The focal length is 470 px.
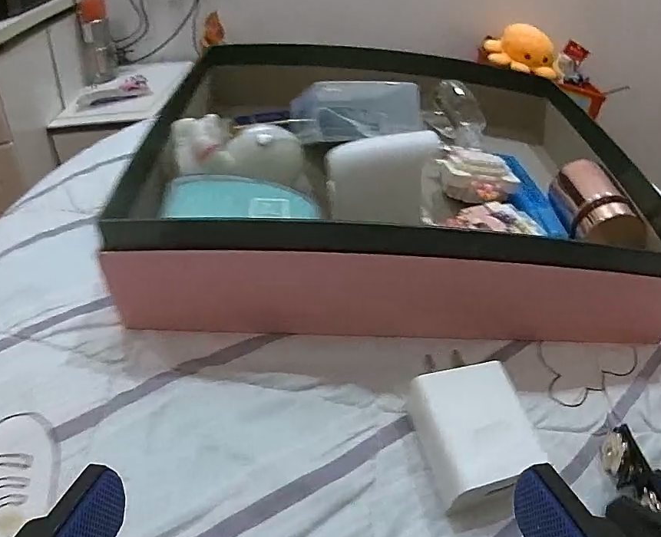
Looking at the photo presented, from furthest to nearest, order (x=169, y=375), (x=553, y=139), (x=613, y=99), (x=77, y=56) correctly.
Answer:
(x=613, y=99)
(x=77, y=56)
(x=553, y=139)
(x=169, y=375)

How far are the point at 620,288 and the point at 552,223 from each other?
6.7 cm

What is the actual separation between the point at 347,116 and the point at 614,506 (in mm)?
223

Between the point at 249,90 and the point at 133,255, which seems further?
the point at 249,90

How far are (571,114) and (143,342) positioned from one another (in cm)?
32.7

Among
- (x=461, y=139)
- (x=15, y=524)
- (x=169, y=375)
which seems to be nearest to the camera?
(x=15, y=524)

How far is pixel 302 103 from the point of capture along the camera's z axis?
0.860ft

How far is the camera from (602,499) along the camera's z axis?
149 millimetres

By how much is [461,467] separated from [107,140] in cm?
33.2

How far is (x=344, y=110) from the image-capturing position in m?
0.245

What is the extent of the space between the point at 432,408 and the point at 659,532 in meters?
0.102

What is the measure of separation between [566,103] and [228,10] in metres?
1.128

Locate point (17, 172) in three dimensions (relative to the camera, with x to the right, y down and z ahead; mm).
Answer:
(-715, -248, 908)

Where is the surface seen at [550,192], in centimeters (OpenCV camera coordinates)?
(13.5, -5.0, 26.9)

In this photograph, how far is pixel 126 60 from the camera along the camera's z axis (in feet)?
4.053

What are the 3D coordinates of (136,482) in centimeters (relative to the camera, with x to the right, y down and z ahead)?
(-6.9, 7.4, 14.4)

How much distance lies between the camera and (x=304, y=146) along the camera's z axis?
251 millimetres

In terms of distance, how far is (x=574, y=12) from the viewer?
110.1 cm

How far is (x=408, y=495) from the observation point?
0.150 m

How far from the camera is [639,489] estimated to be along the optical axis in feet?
0.484

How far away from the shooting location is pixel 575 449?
0.167m

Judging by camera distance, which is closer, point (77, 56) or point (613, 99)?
point (77, 56)

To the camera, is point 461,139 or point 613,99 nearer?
point 461,139
